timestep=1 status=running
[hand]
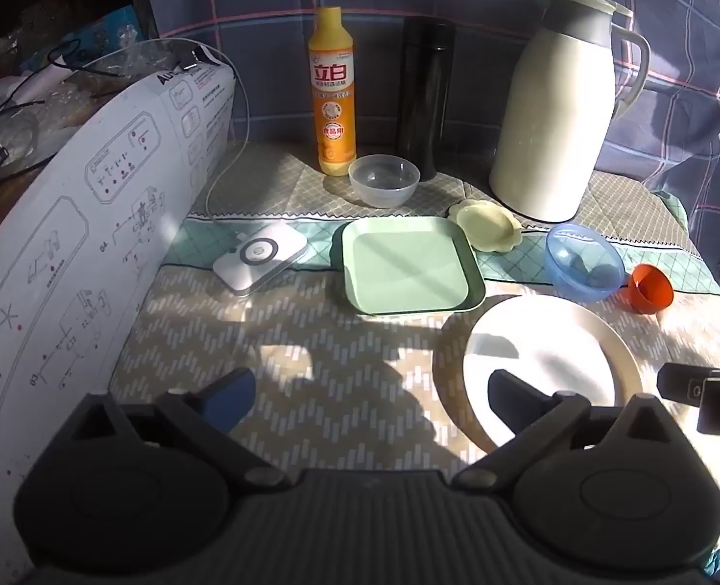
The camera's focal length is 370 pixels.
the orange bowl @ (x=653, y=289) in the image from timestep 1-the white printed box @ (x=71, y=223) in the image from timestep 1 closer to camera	white printed box
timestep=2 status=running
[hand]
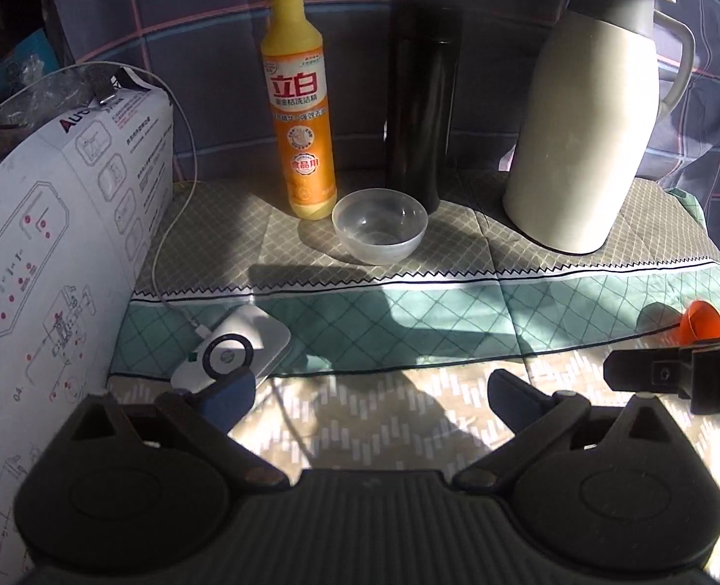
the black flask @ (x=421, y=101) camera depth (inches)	11.9
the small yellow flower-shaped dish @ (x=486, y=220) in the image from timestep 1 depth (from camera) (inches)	17.5
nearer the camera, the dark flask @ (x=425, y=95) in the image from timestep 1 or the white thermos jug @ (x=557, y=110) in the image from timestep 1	white thermos jug
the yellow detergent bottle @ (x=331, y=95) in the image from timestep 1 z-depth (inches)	16.2
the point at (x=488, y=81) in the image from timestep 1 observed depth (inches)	18.0
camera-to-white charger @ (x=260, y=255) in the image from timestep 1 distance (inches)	15.1
